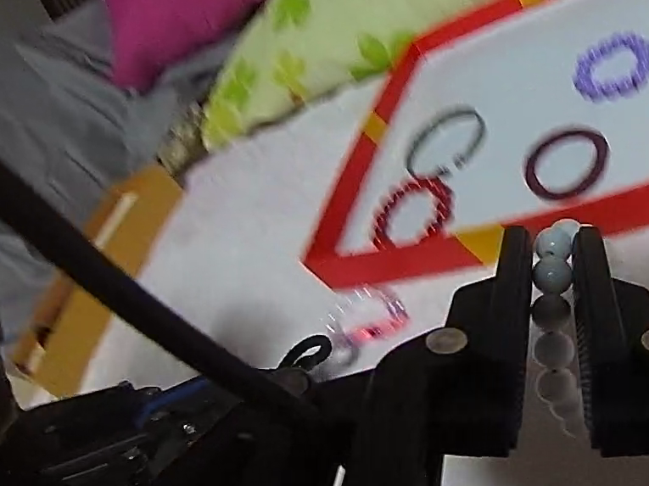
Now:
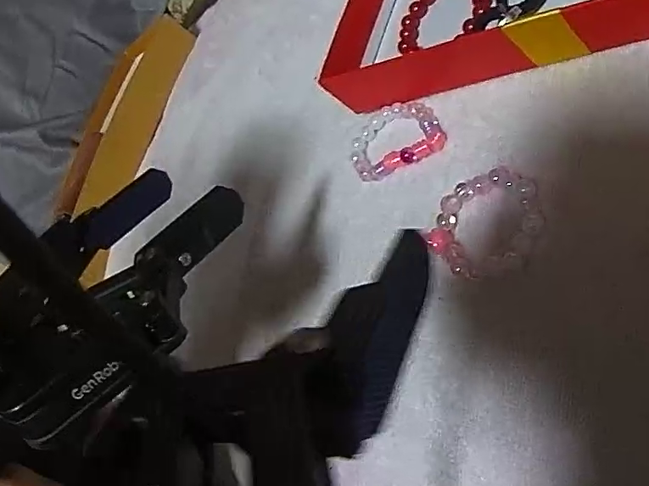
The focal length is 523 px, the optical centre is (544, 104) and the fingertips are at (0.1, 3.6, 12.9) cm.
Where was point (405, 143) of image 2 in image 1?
[374, 321]
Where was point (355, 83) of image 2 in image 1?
[333, 266]
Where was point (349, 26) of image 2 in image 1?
[329, 216]
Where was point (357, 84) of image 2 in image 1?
[334, 267]
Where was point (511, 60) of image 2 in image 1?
[464, 259]
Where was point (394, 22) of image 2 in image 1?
[369, 214]
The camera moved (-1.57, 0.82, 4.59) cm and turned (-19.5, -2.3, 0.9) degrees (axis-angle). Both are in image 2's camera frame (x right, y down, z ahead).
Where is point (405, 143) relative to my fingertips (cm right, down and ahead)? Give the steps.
In image 1: (374, 321)
Lens distortion: too large to triangulate
Depth by eye ≈ 24.0 cm
Right of the camera ≈ -6.6 cm
Down from the camera ≈ 1.9 cm
From the fingertips = (right, down, depth) − fingertips = (-6.6, 1.9, 24.0) − (0.1, 3.6, 12.9) = (-6.7, -1.7, 11.1) cm
If I closed now, would that point be between the fingertips? no
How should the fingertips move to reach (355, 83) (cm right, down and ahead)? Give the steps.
In image 1: (333, 266)
Lens distortion: too large to triangulate
Depth by eye ≈ 24.4 cm
Right of the camera ≈ -9.3 cm
Down from the camera ≈ -1.0 cm
From the fingertips = (right, down, depth) − fingertips = (-9.3, -1.0, 24.4) − (0.1, 3.6, 12.9) = (-9.4, -4.6, 11.5) cm
If I closed now, would that point be between the fingertips? no
